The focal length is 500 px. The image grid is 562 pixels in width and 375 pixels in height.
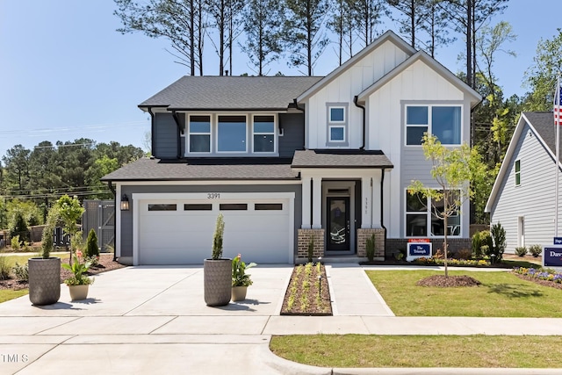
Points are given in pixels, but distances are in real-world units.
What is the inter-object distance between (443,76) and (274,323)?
13055 mm

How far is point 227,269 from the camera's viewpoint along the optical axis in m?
10.1

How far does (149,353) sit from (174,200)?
11.4 metres

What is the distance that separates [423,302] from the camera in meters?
10.2

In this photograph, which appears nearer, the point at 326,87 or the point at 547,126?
the point at 326,87

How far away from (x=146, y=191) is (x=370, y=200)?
793 cm

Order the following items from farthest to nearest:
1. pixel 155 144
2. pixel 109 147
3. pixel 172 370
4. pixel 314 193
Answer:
pixel 109 147 → pixel 155 144 → pixel 314 193 → pixel 172 370

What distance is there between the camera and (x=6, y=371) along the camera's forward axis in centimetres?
618

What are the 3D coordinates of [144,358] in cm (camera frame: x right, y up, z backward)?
(-181, -228, -663)

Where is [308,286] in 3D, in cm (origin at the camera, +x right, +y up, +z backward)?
(66, -236, -1184)

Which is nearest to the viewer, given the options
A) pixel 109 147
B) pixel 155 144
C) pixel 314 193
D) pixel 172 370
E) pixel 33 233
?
pixel 172 370

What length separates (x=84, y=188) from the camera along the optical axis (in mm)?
55031

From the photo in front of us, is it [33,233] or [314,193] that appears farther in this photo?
[33,233]

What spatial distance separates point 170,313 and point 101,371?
3.43 meters

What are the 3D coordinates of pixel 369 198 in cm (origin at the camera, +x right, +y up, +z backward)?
(306, -37, -1731)

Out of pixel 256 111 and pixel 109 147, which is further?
pixel 109 147

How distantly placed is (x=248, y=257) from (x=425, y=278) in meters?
7.12

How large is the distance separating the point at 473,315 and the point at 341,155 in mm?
9496

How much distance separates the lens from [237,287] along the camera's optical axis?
10.7 meters

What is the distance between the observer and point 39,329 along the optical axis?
825 cm

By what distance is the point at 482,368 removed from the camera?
19.6ft

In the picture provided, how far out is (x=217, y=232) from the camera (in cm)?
1051

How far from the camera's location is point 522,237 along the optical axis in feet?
82.3
